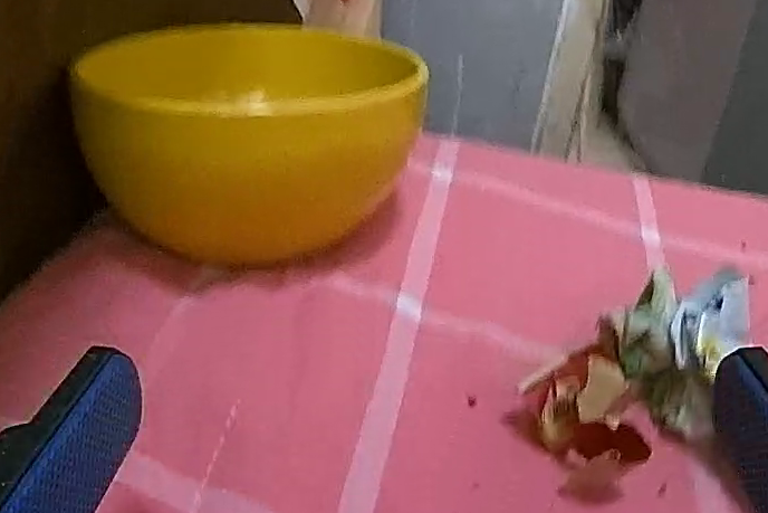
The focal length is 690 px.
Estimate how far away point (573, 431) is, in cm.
18.2
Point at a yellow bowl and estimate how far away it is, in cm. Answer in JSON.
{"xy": [239, 143], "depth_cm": 19.9}
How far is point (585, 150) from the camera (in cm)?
159.0
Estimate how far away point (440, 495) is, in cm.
17.0
